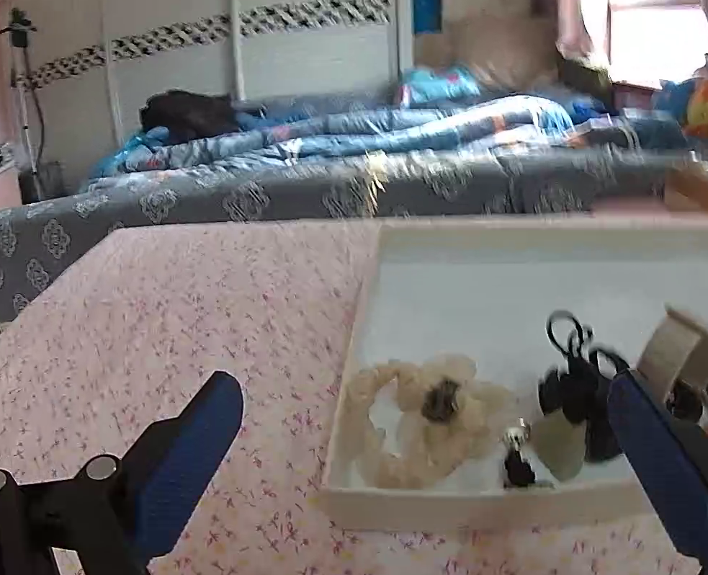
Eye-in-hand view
Find the depth of the pink floral table at (150, 311). 334 mm.
Depth to the surface at (80, 235), please. 775 mm.
So how far is the cream scrunchie at (423, 419) from the pink floral table at (150, 311)? 240 mm.
the cream scrunchie at (423, 419) further from lens than the surface at (528, 174)
Write 1 for yes and 0 for no. 0
what is distance of the surface at (531, 52) to the camera 2099 mm.
farther from camera: the surface at (486, 416) or the surface at (651, 39)? The surface at (651, 39).
Estimate the distance from the camera to the surface at (246, 107). 2344 mm.
What's the distance between the surface at (531, 52) and the surface at (651, 39)? 739 mm.
